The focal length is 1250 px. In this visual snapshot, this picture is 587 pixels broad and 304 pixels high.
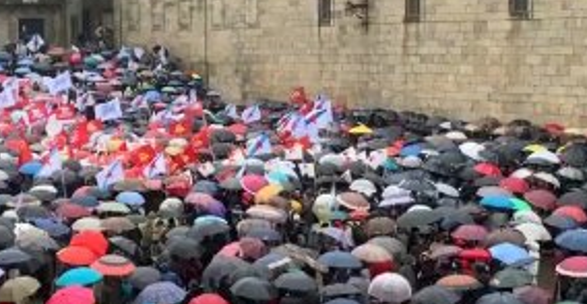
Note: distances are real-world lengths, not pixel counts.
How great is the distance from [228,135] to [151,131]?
1972mm

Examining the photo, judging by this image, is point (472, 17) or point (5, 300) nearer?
point (5, 300)

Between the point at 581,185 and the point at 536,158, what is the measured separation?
5.88ft

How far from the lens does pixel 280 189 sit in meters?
23.0

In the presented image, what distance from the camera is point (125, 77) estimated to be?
46.0 m

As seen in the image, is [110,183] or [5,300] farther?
[110,183]

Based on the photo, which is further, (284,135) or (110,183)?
(284,135)

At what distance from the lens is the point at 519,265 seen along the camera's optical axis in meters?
17.7

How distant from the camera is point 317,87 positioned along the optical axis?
155ft

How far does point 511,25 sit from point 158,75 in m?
14.9

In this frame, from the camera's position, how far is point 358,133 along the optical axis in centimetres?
3349

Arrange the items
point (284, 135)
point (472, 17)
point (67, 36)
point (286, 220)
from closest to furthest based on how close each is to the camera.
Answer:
point (286, 220) → point (284, 135) → point (472, 17) → point (67, 36)

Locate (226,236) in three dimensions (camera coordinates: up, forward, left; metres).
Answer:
(-1.40, 20.58, 1.11)

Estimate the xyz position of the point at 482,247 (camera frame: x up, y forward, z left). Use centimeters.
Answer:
(-142, 1873, -281)

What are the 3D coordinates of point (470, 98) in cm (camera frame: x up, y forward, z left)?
(174, 4118, -575)

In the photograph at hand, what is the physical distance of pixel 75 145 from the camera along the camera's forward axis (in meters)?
28.9

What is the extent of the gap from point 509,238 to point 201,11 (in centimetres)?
3576

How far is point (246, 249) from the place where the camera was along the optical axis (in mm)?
18190

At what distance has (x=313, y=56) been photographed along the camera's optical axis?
47154mm

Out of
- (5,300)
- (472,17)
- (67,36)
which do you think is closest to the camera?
(5,300)

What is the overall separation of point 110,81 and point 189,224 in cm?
2306

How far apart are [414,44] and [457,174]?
1759 cm

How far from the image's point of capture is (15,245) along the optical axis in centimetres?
1870
